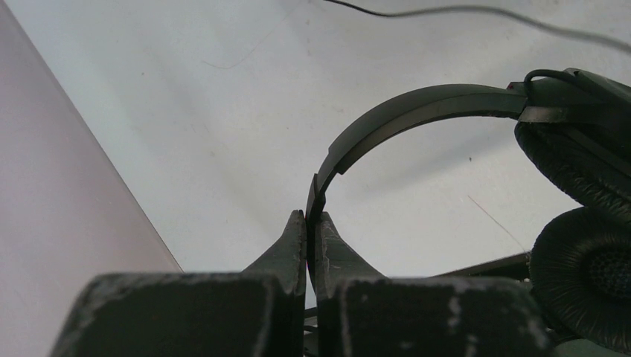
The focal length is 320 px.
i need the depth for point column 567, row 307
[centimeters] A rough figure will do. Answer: Roughly 15 cm.
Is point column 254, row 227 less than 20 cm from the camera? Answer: No.
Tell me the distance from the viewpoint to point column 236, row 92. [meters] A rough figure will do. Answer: About 0.35 m from the camera.
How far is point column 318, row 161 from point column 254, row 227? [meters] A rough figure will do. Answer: The distance is about 0.13 m.
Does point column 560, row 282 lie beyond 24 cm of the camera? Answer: No.
